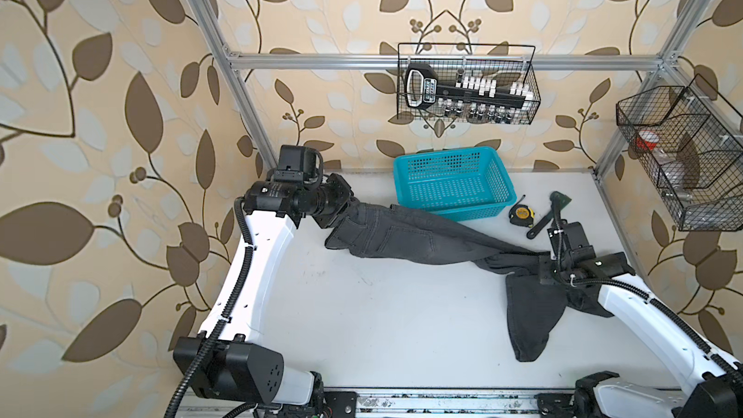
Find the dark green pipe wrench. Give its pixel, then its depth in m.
(560, 199), 1.129 m
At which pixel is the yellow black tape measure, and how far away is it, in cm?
(521, 215), 106.6 cm
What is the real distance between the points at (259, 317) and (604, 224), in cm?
103.8
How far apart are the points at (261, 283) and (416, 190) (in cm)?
77.6
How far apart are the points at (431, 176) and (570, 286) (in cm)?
68.4
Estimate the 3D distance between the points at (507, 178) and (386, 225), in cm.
47.2
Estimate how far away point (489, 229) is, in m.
1.08
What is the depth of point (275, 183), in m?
0.57
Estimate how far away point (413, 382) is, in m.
0.80
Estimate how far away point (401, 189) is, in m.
1.04
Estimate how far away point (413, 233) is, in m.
0.81
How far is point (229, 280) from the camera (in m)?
0.45
